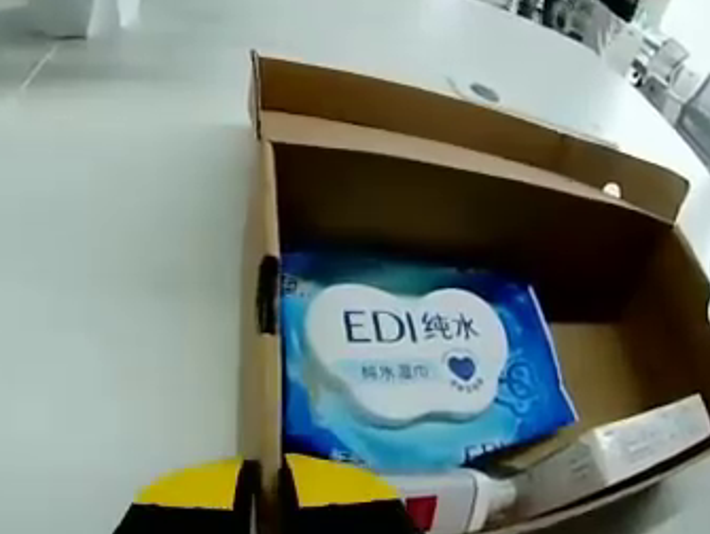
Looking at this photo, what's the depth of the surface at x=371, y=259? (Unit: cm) 23.6 cm
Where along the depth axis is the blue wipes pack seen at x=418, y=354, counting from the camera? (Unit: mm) 210 mm
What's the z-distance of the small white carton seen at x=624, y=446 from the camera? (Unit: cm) 16.6 cm
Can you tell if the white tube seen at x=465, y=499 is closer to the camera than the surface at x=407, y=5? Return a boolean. true
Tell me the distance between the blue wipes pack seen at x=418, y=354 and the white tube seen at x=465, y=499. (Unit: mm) 74 mm
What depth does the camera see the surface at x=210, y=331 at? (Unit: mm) 217 mm
